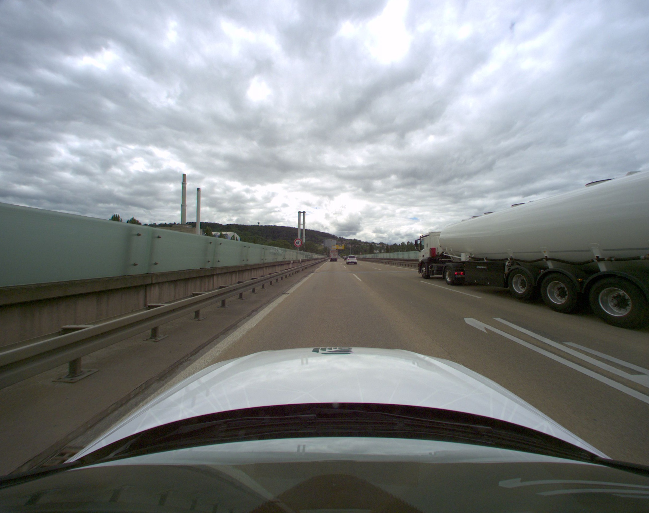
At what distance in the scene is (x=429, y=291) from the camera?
10256 mm

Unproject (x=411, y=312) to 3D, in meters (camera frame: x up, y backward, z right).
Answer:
(-1.52, -6.50, 2.20)

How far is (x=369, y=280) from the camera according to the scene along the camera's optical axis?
1535 centimetres

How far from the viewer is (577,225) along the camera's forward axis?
19.7 feet

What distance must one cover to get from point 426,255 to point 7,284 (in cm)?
1663

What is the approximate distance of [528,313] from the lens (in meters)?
6.26

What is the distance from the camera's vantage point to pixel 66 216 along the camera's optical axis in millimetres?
3651

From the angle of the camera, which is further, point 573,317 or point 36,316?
point 573,317

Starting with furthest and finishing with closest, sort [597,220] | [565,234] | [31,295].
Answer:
[565,234], [597,220], [31,295]

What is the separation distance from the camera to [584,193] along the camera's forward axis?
609cm

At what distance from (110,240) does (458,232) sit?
42.5 ft

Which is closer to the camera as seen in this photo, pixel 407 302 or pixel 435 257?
pixel 407 302

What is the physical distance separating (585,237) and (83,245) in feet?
34.1

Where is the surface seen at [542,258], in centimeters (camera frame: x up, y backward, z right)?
(-11, -730, 641)

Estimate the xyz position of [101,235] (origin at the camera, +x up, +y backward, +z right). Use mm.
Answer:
(348, -4273, -4010)

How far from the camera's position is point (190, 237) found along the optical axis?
6838 millimetres

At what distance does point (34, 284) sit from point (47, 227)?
81 cm

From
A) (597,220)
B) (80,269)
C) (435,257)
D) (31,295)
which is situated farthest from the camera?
(435,257)

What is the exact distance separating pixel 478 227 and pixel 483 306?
4492 millimetres

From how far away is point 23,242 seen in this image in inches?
126

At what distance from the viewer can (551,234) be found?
6700mm

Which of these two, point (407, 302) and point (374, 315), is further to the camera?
point (407, 302)

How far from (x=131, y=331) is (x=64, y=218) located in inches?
80.5
